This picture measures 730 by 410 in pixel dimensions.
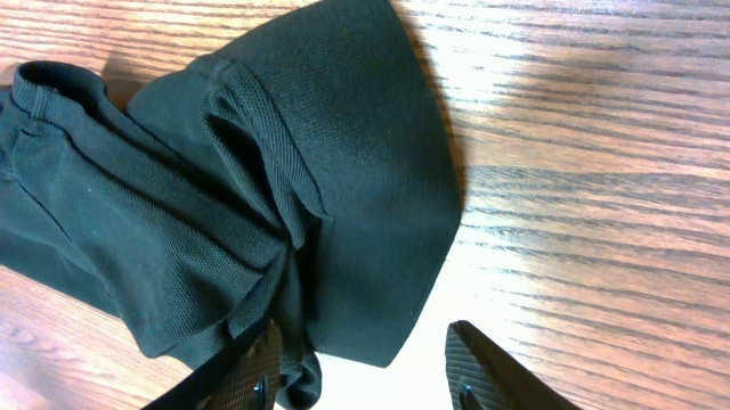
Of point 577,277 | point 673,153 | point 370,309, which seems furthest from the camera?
point 370,309

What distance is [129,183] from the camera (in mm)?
143

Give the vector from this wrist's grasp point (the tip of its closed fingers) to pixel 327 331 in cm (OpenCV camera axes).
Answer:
(-1.7, 3.0, 9.2)

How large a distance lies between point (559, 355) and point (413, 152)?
0.387ft

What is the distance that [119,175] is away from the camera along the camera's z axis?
145 mm

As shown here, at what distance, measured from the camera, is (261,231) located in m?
0.140

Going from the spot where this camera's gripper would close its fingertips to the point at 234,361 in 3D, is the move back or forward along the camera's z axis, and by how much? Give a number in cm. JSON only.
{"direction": "back", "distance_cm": 2.7}

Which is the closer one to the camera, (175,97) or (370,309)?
(175,97)

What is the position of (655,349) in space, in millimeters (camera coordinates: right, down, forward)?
(118, 59, 147)

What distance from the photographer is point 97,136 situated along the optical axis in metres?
0.153

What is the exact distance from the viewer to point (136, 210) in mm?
137

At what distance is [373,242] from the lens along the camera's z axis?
0.158 meters

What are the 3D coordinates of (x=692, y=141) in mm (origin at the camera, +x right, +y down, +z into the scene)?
(106, -20, 117)

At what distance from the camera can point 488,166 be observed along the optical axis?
0.144 metres

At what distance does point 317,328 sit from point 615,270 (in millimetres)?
134

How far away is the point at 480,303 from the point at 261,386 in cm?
11.6

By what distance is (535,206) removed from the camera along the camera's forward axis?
5.63 inches

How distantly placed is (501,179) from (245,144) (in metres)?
0.096

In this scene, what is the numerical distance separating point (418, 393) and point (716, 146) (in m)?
0.175

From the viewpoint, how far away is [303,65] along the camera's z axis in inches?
4.27

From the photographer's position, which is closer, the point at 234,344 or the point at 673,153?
the point at 234,344

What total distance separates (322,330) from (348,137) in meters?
0.113

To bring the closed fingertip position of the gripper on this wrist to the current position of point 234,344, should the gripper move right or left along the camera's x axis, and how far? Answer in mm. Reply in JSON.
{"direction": "left", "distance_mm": 26}

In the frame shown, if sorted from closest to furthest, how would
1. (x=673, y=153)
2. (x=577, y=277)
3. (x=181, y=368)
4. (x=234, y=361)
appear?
1. (x=234, y=361)
2. (x=673, y=153)
3. (x=577, y=277)
4. (x=181, y=368)

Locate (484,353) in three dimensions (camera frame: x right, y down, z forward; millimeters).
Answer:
(24, 29, 72)

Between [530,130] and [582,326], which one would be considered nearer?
[530,130]

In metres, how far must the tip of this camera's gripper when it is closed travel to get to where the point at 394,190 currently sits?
0.054
